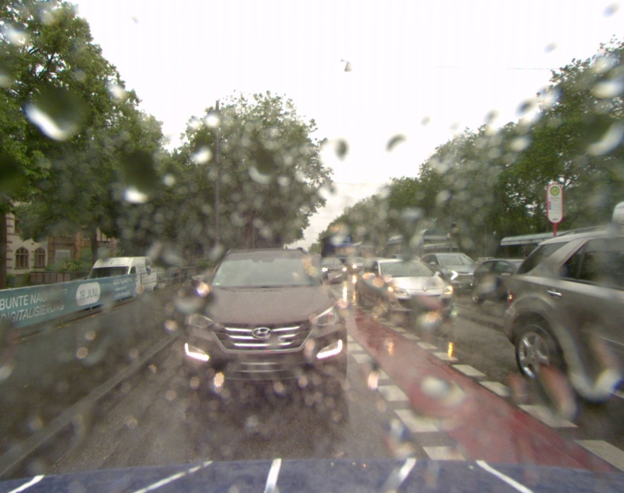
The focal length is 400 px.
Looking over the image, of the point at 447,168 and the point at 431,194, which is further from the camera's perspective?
the point at 447,168

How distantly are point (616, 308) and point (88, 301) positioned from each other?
9.92 metres

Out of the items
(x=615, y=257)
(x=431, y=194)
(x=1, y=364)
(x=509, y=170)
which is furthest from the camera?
(x=431, y=194)

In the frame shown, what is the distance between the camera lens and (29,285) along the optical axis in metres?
31.1

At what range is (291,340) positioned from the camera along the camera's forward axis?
391 cm

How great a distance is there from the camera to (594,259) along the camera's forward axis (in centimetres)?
414

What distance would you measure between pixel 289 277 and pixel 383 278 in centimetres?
497

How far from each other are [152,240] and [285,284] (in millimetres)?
35957

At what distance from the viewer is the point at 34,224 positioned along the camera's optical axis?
26.6 m

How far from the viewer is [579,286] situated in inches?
171

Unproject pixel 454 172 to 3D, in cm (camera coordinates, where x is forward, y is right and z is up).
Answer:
(5800, 1952, 1023)

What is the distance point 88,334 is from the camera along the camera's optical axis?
7.72 metres

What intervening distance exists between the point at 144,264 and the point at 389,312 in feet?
47.8

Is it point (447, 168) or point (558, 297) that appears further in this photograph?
point (447, 168)

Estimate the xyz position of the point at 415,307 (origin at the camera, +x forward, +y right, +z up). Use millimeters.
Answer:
(9399, 2319, -1420)

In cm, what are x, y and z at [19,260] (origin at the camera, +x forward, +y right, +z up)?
(3870, -3059, -140)

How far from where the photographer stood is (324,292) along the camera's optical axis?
5.14 m

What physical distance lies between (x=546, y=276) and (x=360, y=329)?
481cm

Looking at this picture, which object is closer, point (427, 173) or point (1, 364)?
point (1, 364)

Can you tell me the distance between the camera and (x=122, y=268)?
17.8 m

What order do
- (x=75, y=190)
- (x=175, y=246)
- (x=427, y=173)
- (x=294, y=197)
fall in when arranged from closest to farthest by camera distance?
(x=75, y=190), (x=294, y=197), (x=175, y=246), (x=427, y=173)

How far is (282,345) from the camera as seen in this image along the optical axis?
390cm

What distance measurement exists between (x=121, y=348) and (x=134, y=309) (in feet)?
16.5
